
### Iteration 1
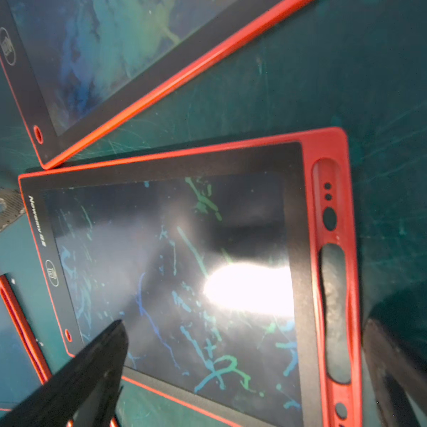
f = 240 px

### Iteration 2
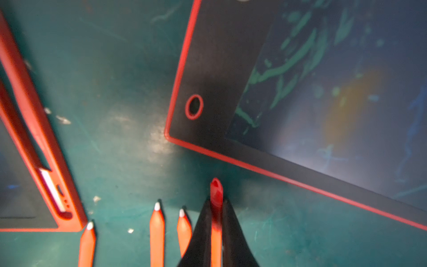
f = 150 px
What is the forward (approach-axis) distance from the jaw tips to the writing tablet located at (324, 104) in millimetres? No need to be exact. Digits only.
6
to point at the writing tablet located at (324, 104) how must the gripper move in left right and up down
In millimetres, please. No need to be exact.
right 52 and up 64
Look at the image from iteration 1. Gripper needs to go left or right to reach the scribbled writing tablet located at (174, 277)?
left
